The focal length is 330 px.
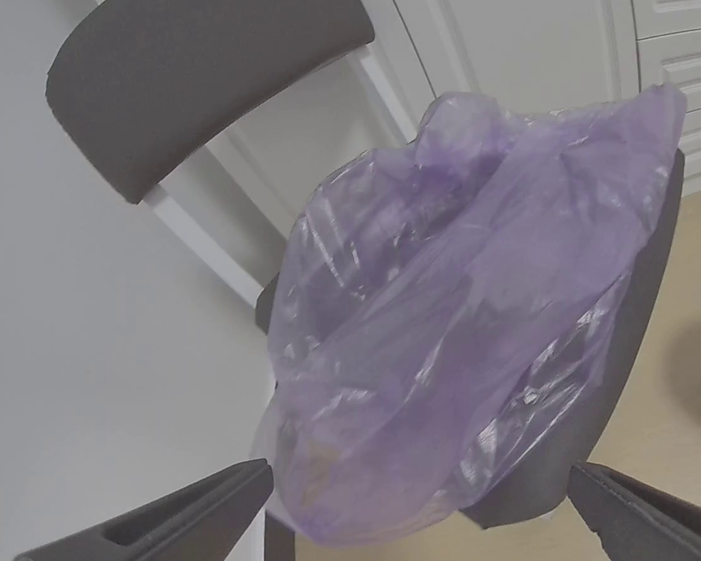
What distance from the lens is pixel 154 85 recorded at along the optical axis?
0.29 meters

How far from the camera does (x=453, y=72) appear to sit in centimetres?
47.4

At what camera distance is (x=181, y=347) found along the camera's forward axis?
0.63 m

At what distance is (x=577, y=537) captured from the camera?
1.103 feet

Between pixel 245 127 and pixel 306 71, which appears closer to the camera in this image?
pixel 306 71

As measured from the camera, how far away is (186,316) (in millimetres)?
675

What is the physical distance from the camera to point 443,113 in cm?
23.3

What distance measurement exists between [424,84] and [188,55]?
36.1 cm

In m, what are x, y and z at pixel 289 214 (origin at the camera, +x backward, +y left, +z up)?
(-0.666, 0.124, 0.132)

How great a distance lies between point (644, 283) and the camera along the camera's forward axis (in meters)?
0.16

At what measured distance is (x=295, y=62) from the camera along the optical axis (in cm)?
36.2

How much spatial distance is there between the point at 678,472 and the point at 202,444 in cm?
83.7

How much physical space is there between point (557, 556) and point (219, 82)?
2.568 ft

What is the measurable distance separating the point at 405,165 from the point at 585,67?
20.28 inches

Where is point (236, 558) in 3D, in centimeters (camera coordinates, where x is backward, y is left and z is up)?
(-47.5, 23.4, -49.4)

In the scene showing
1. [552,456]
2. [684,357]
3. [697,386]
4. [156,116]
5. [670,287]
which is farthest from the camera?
[670,287]

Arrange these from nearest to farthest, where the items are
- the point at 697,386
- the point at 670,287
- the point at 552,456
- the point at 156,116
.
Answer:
the point at 552,456 → the point at 156,116 → the point at 697,386 → the point at 670,287

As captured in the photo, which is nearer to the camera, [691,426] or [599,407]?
[599,407]

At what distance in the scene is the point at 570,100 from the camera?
474 millimetres

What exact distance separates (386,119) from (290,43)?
0.19 meters

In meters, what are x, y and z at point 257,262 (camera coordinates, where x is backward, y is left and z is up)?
(-0.892, 0.252, 0.049)

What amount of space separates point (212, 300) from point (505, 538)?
772mm
